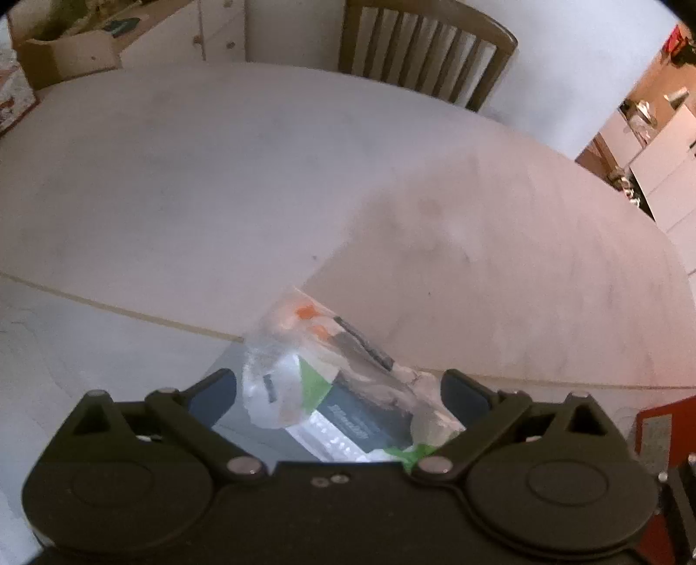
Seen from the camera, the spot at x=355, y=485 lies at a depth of 5.5 centimeters.
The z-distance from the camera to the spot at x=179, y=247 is 20.7 centimeters.
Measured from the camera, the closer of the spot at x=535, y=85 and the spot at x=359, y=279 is the spot at x=359, y=279.
